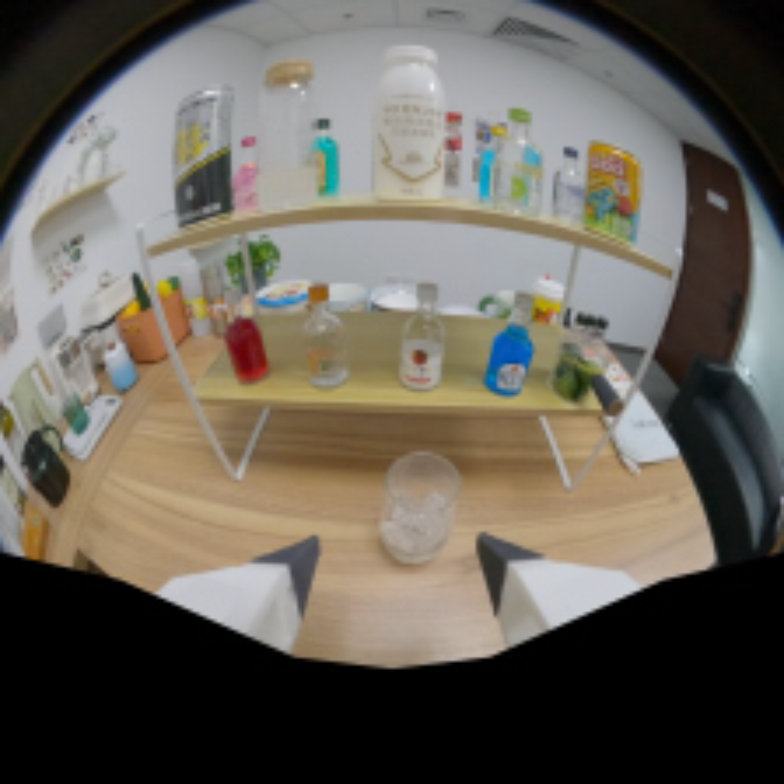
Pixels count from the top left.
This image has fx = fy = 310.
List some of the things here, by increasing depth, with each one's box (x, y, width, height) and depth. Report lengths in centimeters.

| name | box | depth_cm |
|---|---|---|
| clear glass bottle | [494, 108, 48, 109] | 15.5 |
| white bottle | [553, 147, 31, 81] | 22.6 |
| clear glass bottle | [480, 126, 28, 77] | 23.2 |
| clear glass bottle | [312, 119, 28, 77] | 23.2 |
| clear glass bottle | [304, 284, 46, 104] | 25.4 |
| clear glass bottle | [486, 290, 50, 106] | 25.5 |
| red liquor bottle | [224, 294, 46, 91] | 26.3 |
| clear glass bottle | [399, 284, 45, 108] | 26.5 |
| clear glass cup | [378, 452, 84, 112] | 29.9 |
| wooden two-tier shelf | [140, 196, 539, 290] | 36.8 |
| orange knife block | [119, 290, 70, 74] | 55.0 |
| clear glass bottle | [200, 262, 28, 74] | 59.3 |
| white bottle | [178, 259, 32, 77] | 60.4 |
| green plant | [224, 234, 56, 53] | 124.3 |

